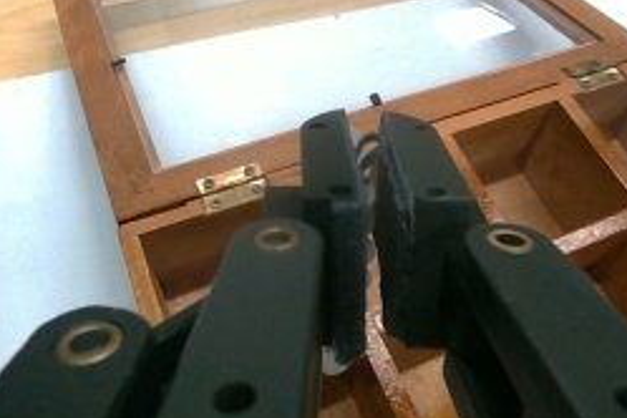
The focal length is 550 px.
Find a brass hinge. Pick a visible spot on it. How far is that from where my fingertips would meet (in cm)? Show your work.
Where the fingertips would meet: pixel (349, 188), depth ≈ 10.8 cm
Brass hinge: pixel (232, 187), depth ≈ 20.2 cm
Forward = object depth - fingertip depth = 20.2 - 10.8 = 9.4 cm
Right of the fingertips ≈ -3.9 cm
Down from the fingertips ≈ -0.4 cm
Distance = √(forward² + right² + down²) = √(9.4² + (-3.9)² + (-0.4)²) = 10.2 cm
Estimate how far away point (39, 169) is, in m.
0.251
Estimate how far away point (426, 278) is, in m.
0.085
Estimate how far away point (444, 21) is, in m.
0.325
